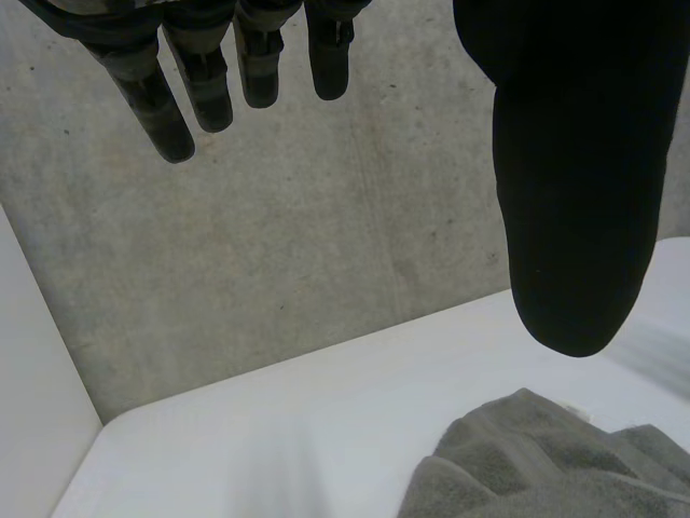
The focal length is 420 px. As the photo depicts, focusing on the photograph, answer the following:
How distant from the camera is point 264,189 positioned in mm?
715

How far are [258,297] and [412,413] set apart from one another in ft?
1.13

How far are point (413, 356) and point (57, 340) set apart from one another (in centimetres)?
57.3

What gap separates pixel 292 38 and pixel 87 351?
24.46 inches

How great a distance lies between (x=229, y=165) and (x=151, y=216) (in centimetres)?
15.1

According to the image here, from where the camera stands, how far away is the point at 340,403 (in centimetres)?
61.3

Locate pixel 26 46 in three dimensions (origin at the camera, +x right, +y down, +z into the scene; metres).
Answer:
(-0.460, -0.311, 0.605)

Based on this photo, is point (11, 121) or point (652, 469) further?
point (11, 121)

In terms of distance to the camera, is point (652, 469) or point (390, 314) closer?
point (652, 469)

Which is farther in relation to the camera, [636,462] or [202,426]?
[202,426]

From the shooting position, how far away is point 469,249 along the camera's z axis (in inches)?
32.30

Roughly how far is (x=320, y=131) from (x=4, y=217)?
1.650 feet

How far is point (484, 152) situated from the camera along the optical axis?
78.4 cm

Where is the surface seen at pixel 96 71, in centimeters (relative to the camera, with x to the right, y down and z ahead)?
(-37.3, -28.6, 62.7)

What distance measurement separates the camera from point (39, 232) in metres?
0.66

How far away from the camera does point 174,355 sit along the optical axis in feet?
2.45

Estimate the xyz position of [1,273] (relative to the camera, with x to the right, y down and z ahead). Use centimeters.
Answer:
(-48.4, 1.5, 58.9)

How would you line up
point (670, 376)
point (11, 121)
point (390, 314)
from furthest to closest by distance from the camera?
point (390, 314) > point (11, 121) > point (670, 376)

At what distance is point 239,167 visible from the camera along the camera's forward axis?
2.293ft

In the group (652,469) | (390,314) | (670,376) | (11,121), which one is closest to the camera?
(652,469)

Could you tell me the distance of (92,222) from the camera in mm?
672

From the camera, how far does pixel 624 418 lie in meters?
0.46

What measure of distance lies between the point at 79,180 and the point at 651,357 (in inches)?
33.73
